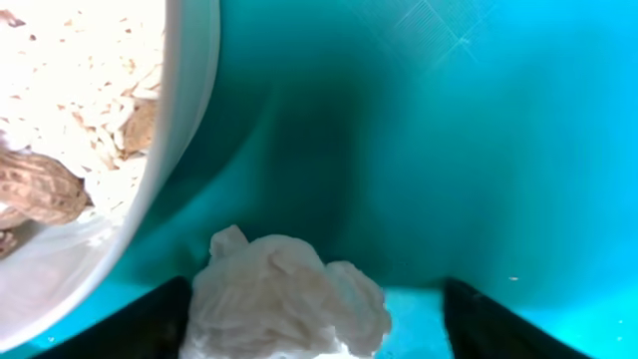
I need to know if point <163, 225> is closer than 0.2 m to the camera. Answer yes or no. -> Yes.
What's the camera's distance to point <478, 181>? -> Roughly 0.086 m.
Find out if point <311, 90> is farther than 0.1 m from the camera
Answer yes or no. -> No.
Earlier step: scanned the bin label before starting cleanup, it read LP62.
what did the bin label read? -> The bin label read LP62.
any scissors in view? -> No, there are no scissors in view.
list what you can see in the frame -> A white container with peanut shells and bits in it, a crumpled white wad, two dark gripper tips and a turquoise surface.
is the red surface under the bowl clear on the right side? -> The surface is actually turquoise blue, not red, and its right side looks mostly clear apart from a few specks and scratches.
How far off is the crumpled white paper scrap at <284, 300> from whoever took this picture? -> Roughly 0.081 m.
